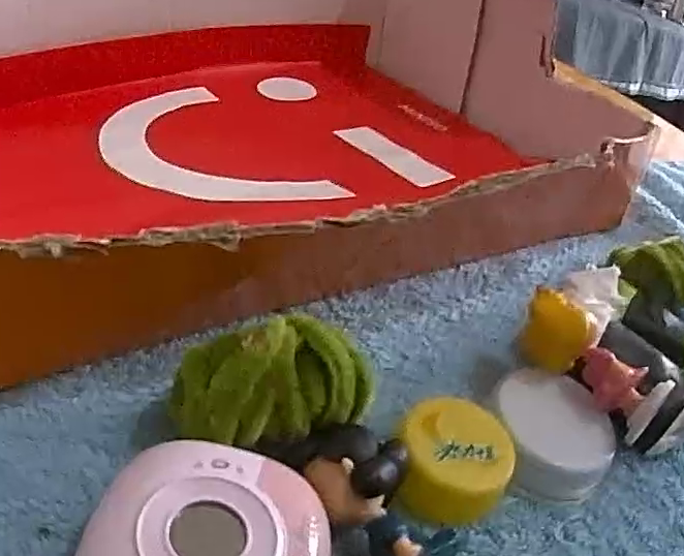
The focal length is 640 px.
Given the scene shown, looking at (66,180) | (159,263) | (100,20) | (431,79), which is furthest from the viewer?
(431,79)

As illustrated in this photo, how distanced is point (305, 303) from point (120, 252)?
6.7 centimetres

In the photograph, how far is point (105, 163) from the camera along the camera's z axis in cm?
24.8

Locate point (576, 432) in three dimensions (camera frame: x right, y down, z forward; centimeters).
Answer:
(6.3, 3.7, 15.6)

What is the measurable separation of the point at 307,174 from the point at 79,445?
0.524ft

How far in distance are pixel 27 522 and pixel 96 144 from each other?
0.187 metres

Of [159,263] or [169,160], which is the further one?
[169,160]

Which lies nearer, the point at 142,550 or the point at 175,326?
the point at 142,550

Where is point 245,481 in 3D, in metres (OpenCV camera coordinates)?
(-0.016, 0.035, 0.106)

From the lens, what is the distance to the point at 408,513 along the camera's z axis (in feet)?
0.438

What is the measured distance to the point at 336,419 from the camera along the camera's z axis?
0.133 meters

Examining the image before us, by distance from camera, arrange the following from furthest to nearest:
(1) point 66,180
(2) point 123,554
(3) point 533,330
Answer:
(1) point 66,180 → (3) point 533,330 → (2) point 123,554

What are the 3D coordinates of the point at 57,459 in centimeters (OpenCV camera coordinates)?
(-6.5, 4.1, 13.1)

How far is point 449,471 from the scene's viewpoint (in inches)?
5.16

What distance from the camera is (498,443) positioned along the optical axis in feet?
0.467

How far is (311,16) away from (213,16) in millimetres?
60

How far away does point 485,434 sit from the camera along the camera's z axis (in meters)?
0.143

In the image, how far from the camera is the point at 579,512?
15.1 cm

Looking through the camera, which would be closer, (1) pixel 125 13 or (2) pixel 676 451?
(2) pixel 676 451

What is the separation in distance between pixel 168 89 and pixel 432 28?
154 millimetres

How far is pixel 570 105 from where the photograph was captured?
30.7 cm

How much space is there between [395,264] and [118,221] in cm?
9.7

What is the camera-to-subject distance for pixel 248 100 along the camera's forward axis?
0.317m
